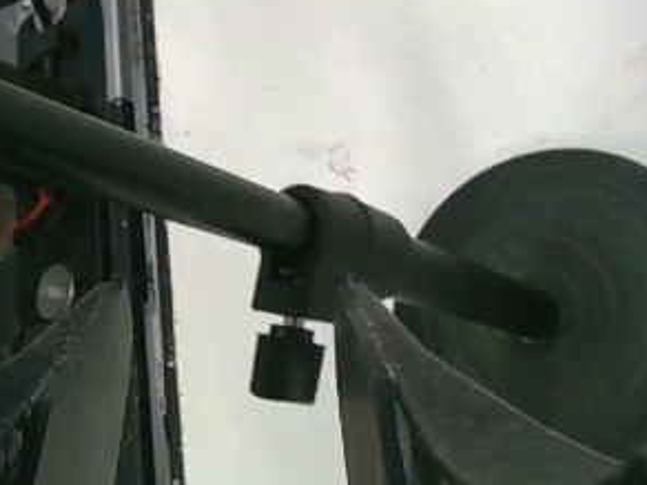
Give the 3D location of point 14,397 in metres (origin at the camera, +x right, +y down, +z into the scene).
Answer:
(-0.034, 0.017, 0.094)

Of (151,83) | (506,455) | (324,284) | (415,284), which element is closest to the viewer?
(506,455)

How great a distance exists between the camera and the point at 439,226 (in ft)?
1.056

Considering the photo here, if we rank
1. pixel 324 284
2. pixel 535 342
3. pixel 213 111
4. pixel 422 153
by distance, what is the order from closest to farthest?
pixel 324 284 < pixel 535 342 < pixel 422 153 < pixel 213 111

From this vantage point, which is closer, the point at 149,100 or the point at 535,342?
the point at 535,342

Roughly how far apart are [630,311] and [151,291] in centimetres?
23.4

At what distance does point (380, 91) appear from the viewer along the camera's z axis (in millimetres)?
363

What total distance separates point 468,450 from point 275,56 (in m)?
0.341

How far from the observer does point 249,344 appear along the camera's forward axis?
1.237 feet

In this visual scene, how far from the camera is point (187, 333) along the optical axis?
1.317ft

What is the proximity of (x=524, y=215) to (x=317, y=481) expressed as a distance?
0.131 m

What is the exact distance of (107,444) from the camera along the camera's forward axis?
0.415 feet

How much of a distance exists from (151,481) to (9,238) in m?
0.179

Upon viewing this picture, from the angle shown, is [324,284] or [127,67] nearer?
[324,284]

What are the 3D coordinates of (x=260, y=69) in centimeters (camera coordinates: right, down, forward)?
(-3.0, -8.2, 40.7)

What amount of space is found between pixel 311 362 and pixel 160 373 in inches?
9.84

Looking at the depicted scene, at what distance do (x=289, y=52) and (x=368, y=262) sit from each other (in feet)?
0.774

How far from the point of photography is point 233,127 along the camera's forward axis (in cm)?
41.1

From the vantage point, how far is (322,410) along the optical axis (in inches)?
13.70

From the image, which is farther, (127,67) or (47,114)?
(127,67)

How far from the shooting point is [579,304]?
28.3cm

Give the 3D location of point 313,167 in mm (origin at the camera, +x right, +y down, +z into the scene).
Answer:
(-5, -33, 377)

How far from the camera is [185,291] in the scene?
0.407m
